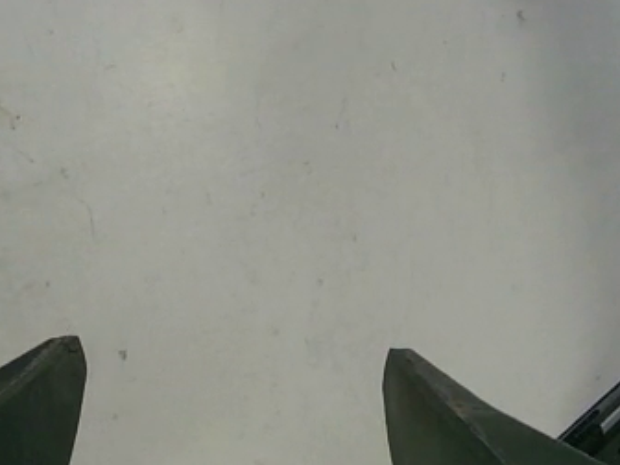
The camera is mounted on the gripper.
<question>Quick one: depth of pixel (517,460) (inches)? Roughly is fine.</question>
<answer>3 in</answer>
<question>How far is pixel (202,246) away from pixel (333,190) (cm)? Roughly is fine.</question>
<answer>10 cm</answer>
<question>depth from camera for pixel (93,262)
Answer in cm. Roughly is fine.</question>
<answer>35 cm</answer>
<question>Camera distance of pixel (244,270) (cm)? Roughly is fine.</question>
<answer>40 cm</answer>
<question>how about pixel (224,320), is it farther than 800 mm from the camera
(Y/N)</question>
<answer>N</answer>
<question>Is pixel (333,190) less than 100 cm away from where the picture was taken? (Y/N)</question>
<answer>Y</answer>
